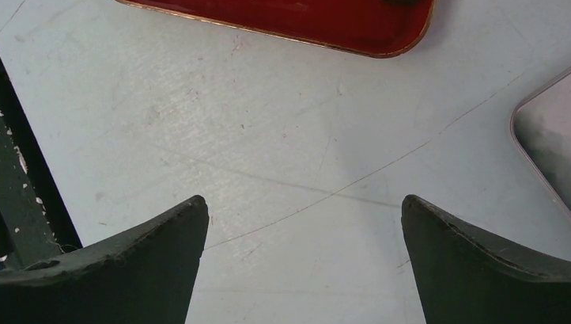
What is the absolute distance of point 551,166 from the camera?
0.709 feet

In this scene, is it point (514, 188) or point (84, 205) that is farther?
point (84, 205)

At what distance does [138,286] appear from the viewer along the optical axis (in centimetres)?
9.2

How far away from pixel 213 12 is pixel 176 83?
6.1 cm

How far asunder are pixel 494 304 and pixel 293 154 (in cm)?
18.7

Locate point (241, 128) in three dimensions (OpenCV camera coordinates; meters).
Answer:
(-0.033, -0.025, 0.259)

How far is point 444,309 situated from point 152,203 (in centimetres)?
23.3

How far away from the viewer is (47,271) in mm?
74

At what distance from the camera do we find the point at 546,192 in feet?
0.713

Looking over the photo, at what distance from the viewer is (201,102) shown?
0.867 ft

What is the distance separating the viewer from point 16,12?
0.294 meters

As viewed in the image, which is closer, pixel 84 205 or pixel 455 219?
pixel 455 219

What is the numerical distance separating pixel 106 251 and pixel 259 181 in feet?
0.558

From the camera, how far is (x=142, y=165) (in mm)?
276

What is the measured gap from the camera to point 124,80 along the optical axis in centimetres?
27.7

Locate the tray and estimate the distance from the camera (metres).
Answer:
(282, 7), 0.247 metres

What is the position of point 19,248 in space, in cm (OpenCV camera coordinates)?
(-22.6, 7.3, 29.9)

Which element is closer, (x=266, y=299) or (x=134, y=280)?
(x=134, y=280)
